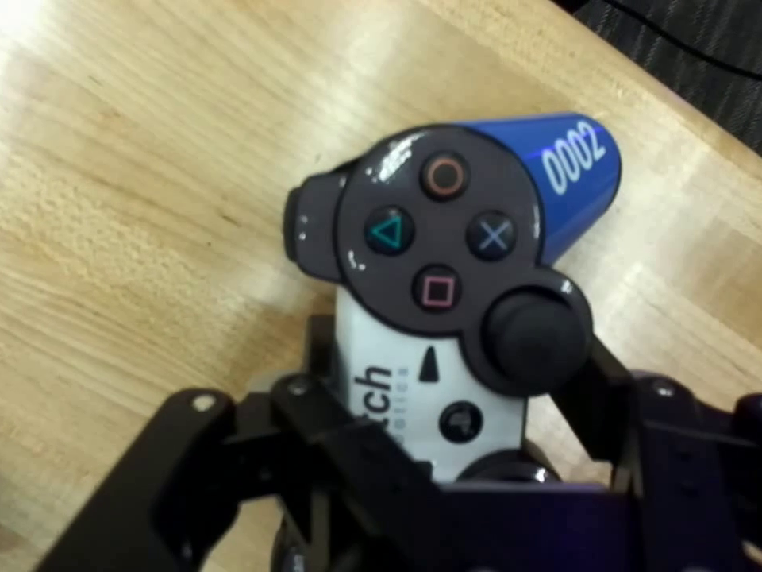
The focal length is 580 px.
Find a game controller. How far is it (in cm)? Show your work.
Position in the image: (435, 225)
Edges: (426, 126), (526, 412)
Size in pixels = √((526 − 426)² + (412 − 126)²) = 303 px
Physical size ≈ 7.1 cm
Distance from the camera = focal length × physical size / size in pixels = 580 × 7.1 / 303 = 13.6 cm
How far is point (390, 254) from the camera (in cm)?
13.0
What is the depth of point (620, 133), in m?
0.184
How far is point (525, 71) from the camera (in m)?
0.182
